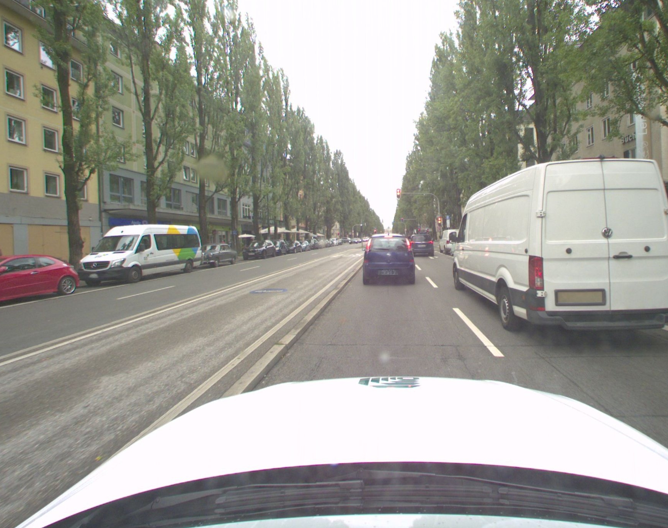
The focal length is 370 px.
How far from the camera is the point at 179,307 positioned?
27.7 feet

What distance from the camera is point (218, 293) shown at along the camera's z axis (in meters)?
10.4

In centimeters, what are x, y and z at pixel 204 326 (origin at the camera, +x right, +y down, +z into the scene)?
(-200, 97, 642)

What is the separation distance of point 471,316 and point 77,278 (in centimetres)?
1391

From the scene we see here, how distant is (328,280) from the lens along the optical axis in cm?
1243

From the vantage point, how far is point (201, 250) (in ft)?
74.6

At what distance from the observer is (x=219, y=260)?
25482 millimetres

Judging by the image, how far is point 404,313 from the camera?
24.0 ft

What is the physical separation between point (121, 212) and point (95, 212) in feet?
5.83

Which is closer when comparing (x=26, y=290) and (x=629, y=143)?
(x=26, y=290)

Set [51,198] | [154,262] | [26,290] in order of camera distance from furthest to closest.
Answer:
[51,198] > [154,262] > [26,290]

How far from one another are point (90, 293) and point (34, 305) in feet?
7.61

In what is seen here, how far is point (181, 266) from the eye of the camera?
67.9ft

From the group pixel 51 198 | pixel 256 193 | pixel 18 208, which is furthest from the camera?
pixel 256 193

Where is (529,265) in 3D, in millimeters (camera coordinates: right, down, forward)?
(2619, 27, 4629)

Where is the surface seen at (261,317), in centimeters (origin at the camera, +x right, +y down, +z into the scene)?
(-121, 91, 690)

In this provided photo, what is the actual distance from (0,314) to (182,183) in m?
34.2

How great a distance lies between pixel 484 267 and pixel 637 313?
2771 mm

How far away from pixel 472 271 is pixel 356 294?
10.3ft

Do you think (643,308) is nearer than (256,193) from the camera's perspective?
Yes

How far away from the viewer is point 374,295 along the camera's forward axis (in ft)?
31.0

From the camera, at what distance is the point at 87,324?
798 cm

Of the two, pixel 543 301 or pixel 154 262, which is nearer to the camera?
pixel 543 301
